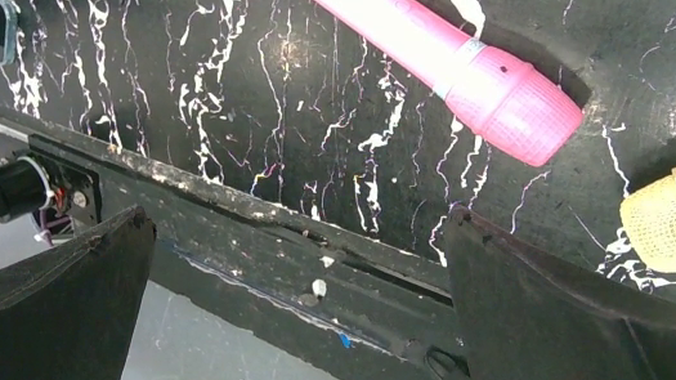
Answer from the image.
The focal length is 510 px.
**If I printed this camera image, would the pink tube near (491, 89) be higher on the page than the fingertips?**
yes

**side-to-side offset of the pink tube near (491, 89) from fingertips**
right by 97 millimeters

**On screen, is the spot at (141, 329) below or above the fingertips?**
below

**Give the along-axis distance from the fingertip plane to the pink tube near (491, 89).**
106 millimeters

